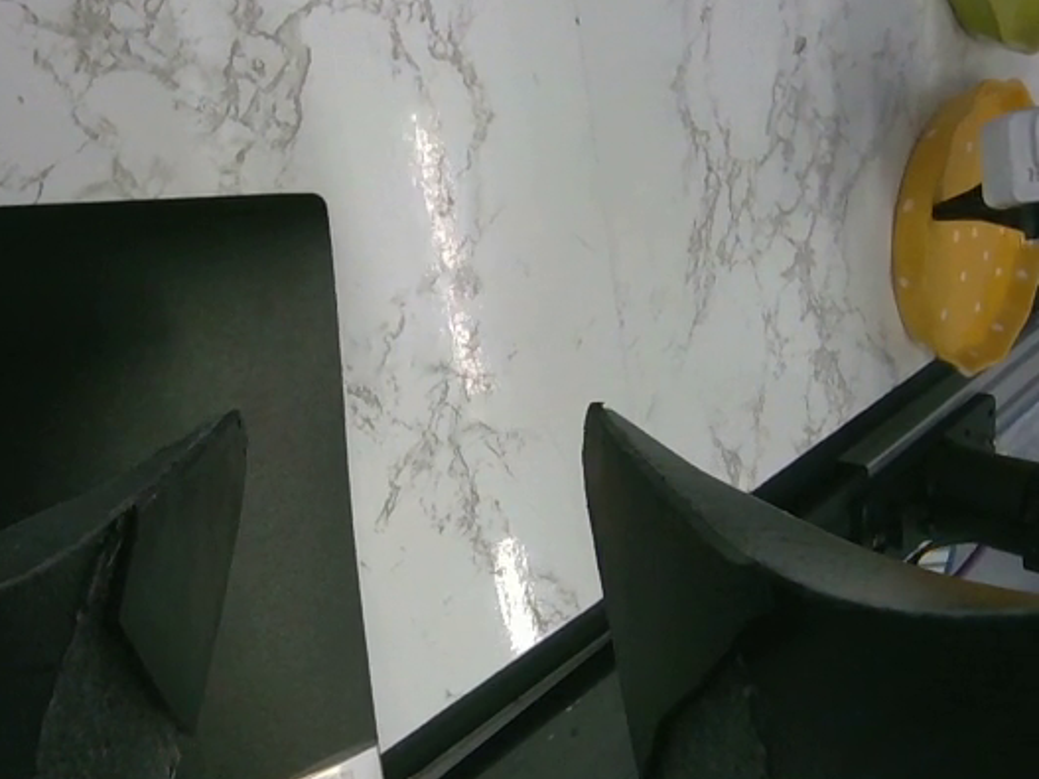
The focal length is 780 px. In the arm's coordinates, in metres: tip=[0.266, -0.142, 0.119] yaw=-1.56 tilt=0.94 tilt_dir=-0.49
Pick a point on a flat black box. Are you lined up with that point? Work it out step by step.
Flat black box: pixel (54, 371)
Going straight down, the gripper lands at: (221, 367)
Gap right in the image ~ -0.049 m
Gap up in the image ~ 0.003 m
Image right, in the arm's axes = (cos(yaw), sin(yaw)) = (cos(-1.56), sin(-1.56)) = (0.011, -1.000)
Image up, in the arm's axes = (-sin(yaw), cos(yaw)) = (1.000, 0.011)
Move = gap right * image right + gap up * image up = -0.049 * (0.011, -1.000) + 0.003 * (1.000, 0.011) = (0.002, 0.049) m
Goal = tip + move = (0.266, -0.142) + (0.002, 0.049) = (0.268, -0.093) m
Length of the move = sqrt(0.002**2 + 0.049**2) = 0.049 m
Lined up (within 0.02 m)? 0.049 >= 0.02, so no
